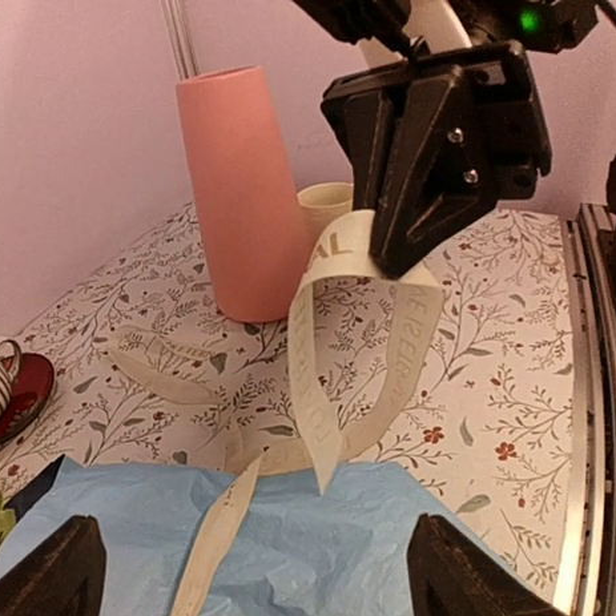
Looking at a transparency of this image from the side where it reads correctly, is the red saucer at (36, 379) to the left or right?
=> left
To set a cup down right next to the red saucer at (36, 379), which side of the image should it go on, left or right?
=> left
